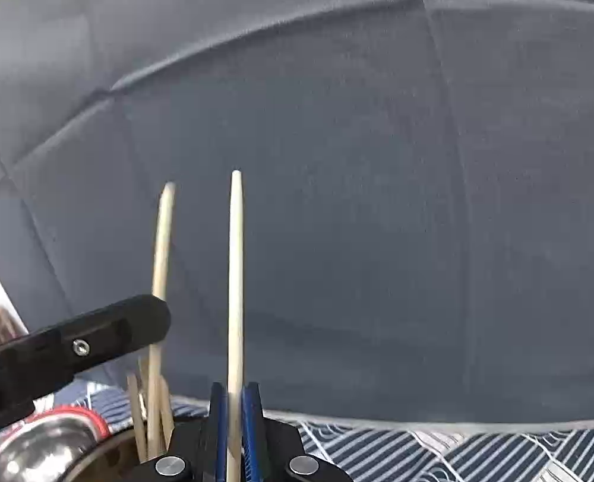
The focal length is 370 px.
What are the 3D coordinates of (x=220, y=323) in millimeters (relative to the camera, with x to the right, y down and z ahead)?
(-63, 68, 290)

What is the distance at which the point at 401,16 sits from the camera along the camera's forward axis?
15.9 centimetres

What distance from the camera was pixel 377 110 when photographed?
0.186 metres

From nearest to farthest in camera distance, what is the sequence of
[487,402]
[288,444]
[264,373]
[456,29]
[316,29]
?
[288,444] → [456,29] → [316,29] → [487,402] → [264,373]

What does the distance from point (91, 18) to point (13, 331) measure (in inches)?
19.24

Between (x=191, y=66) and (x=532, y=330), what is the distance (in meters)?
0.275

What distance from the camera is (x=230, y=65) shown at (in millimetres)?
196

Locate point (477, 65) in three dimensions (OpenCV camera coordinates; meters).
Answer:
(0.097, -0.094, 0.158)

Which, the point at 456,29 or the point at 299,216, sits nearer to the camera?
the point at 456,29

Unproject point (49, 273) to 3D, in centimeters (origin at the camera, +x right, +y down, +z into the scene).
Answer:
(-27.7, 2.8, 34.4)

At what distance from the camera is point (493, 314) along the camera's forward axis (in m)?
0.213

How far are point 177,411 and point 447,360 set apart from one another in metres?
0.281

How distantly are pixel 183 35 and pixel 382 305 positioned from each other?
213 millimetres

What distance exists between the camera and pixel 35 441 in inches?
10.38

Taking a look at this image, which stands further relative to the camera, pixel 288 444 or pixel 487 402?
pixel 487 402

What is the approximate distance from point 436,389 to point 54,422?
1.194 ft

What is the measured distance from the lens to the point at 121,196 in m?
0.260

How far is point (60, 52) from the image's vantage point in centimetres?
21.5

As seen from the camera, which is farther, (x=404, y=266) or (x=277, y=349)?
(x=277, y=349)

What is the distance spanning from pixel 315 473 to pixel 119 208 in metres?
0.258

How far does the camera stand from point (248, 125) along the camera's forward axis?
21.0 centimetres

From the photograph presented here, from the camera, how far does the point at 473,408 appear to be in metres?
0.251

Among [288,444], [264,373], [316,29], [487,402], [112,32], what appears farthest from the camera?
[264,373]
